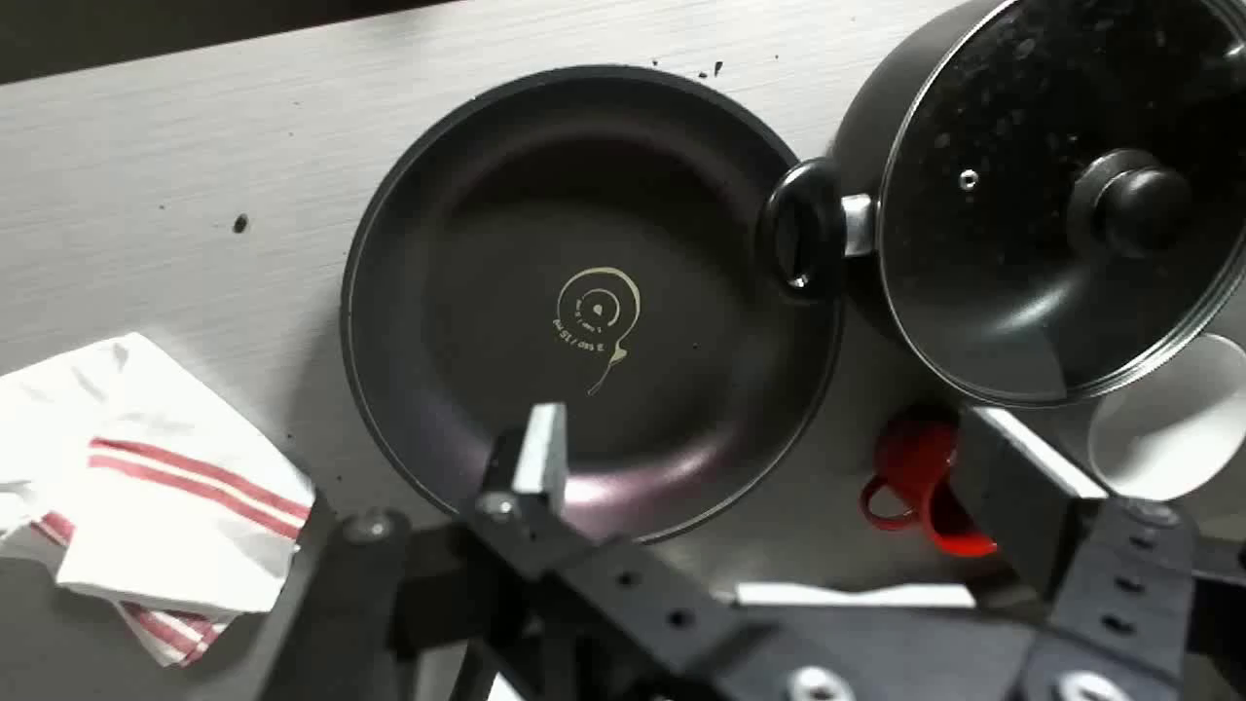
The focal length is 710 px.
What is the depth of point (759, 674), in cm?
7.3
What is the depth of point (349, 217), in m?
0.45
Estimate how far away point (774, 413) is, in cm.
48.5
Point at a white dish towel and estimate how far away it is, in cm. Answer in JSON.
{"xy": [158, 499], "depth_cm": 46.2}
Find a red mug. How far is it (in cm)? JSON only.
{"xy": [915, 451], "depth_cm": 50.1}
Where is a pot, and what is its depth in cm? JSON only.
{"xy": [1018, 202], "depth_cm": 39.5}
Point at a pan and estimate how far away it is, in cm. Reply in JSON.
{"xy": [556, 283], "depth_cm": 47.6}
